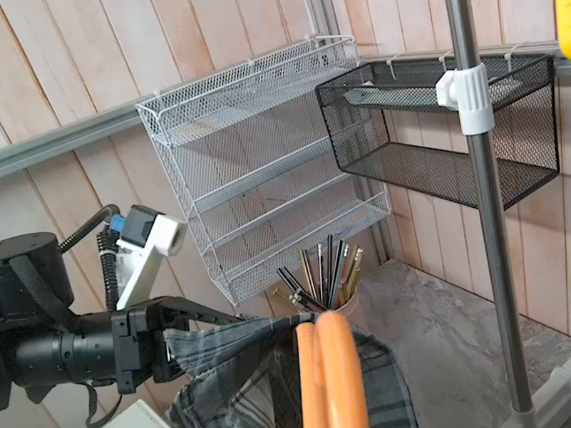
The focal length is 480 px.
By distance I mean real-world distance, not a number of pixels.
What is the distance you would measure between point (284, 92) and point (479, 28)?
0.978 feet

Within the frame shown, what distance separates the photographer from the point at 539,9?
1.771ft

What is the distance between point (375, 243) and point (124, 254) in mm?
632

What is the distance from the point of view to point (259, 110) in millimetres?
731

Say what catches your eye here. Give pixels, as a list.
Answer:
- orange hanger [345, 406]

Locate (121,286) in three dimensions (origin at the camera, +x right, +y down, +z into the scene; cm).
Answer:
(-13.9, 6.1, 44.7)

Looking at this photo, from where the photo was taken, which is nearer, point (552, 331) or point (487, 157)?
point (487, 157)

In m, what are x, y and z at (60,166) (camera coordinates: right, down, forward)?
(-0.321, -0.063, 0.769)

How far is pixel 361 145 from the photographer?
2.652ft

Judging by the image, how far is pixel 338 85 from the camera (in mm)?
738

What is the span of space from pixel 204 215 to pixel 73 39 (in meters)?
0.294

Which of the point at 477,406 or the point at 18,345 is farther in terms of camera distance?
the point at 477,406

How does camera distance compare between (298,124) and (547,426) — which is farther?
(298,124)

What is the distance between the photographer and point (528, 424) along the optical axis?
49.1cm

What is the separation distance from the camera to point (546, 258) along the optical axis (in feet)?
2.157

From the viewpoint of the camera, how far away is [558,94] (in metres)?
0.546

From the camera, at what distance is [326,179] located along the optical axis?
851 mm

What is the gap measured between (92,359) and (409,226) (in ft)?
2.235
